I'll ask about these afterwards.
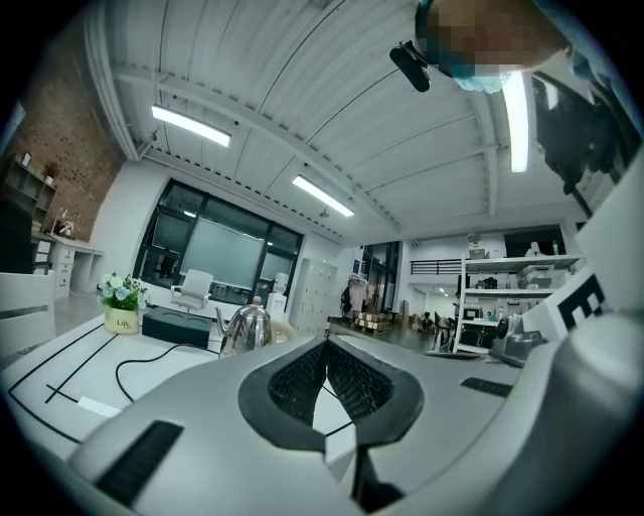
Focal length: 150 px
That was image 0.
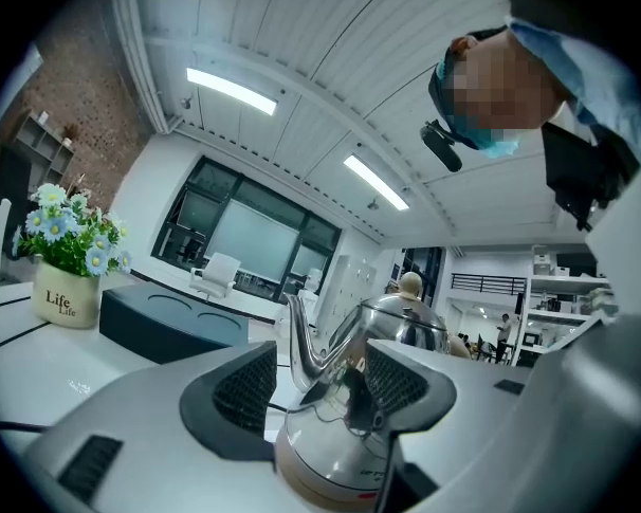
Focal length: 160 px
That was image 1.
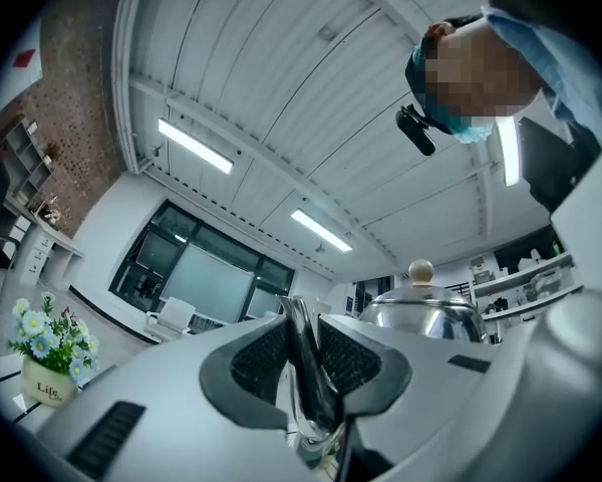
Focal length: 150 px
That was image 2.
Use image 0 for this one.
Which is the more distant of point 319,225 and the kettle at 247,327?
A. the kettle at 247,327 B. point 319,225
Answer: B
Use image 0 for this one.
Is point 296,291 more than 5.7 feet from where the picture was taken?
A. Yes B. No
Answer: A
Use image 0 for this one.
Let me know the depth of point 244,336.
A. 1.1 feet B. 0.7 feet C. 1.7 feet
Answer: A
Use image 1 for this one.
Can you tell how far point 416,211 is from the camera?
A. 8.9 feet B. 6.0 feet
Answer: A
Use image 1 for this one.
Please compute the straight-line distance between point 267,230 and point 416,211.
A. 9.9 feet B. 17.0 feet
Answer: A
